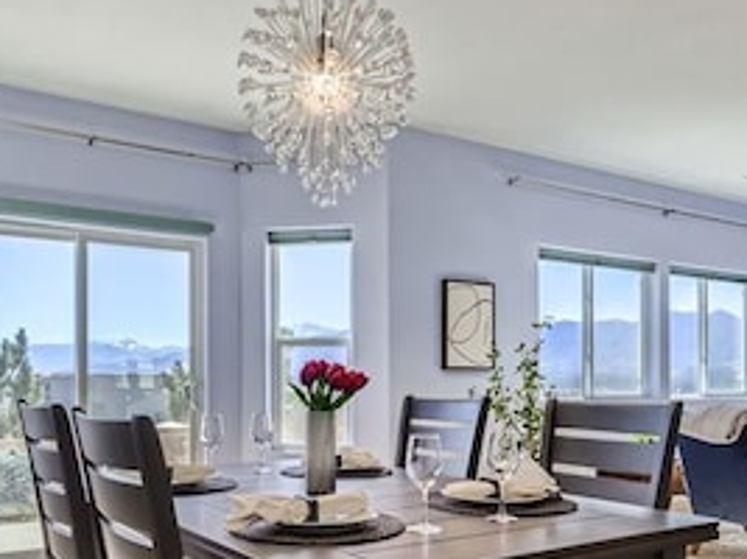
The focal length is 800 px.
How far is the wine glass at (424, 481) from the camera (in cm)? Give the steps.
Edges: (424, 436), (423, 536)
True size ≈ 22.1 cm
Size in the image = √((424 - 423)² + (536 - 436)²) = 100 px
Distance = focal length × true size / size in the image = 800 × 22.1 / 100 = 176.8 cm
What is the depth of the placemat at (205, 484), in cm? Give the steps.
Edges: (172, 490), (237, 482)
True size ≈ 18.5 cm
Size in the image = √((237 - 172)² + (490 - 482)²) = 65 px
Distance = focal length × true size / size in the image = 800 × 18.5 / 65 = 227.7 cm
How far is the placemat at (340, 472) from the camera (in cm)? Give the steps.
Edges: (278, 471), (393, 471)
True size ≈ 37.6 cm
Size in the image = 393 - 278 = 115 px
Distance = focal length × true size / size in the image = 800 × 37.6 / 115 = 261.6 cm
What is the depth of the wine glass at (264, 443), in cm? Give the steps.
Edges: (260, 413), (267, 475)
True size ≈ 20.7 cm
Size in the image = √((267 - 260)² + (475 - 413)²) = 62 px
Distance = focal length × true size / size in the image = 800 × 20.7 / 62 = 267.1 cm
